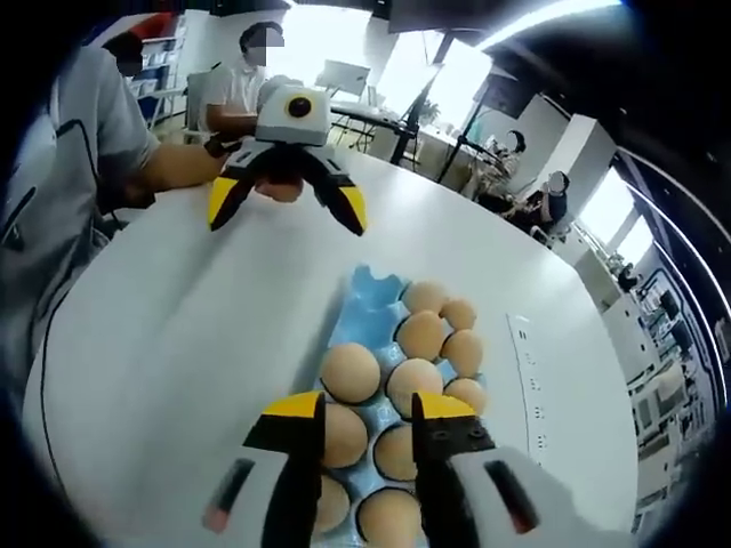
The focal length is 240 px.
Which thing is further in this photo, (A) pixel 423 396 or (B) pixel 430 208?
(B) pixel 430 208

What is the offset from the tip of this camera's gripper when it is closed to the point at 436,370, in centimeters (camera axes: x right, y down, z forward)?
(3.8, 0.7, 3.3)

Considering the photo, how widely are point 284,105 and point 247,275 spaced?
0.585 feet

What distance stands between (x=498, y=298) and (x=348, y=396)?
312 millimetres

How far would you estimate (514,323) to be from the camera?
0.325 m

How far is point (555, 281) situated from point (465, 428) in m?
0.668

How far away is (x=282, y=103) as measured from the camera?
0.175 metres

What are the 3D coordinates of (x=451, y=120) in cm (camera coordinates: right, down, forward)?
(131.8, -259.8, 303.0)

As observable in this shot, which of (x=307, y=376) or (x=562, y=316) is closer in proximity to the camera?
(x=307, y=376)

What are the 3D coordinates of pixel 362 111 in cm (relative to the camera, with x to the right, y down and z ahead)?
(-2.0, -54.1, 61.6)

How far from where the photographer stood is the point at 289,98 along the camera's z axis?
175mm

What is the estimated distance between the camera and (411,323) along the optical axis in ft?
0.646

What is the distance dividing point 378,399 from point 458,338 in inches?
3.65

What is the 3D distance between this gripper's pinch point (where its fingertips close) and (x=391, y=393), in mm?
34

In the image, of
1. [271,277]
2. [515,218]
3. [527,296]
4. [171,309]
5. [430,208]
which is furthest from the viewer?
[515,218]

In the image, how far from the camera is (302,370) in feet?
0.604

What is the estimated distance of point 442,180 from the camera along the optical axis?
209.4 centimetres

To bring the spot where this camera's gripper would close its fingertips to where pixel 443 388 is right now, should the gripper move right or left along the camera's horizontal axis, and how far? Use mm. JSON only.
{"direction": "right", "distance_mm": 47}

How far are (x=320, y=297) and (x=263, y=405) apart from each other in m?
0.123

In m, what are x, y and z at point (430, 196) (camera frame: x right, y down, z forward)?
(0.149, -0.211, 0.547)

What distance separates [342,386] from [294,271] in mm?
151

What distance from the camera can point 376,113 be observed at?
2.092 feet

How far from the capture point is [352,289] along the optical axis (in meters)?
0.217

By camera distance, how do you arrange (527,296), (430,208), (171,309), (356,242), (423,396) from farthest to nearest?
1. (430,208)
2. (527,296)
3. (356,242)
4. (171,309)
5. (423,396)

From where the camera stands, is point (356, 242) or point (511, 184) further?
point (511, 184)

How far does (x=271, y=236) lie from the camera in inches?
10.88

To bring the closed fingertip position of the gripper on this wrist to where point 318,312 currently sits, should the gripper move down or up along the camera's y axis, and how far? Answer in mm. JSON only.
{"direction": "up", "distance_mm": 27}
